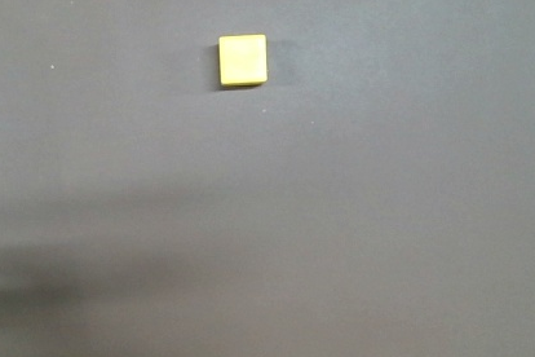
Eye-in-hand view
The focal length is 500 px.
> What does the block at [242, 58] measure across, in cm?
5.2cm
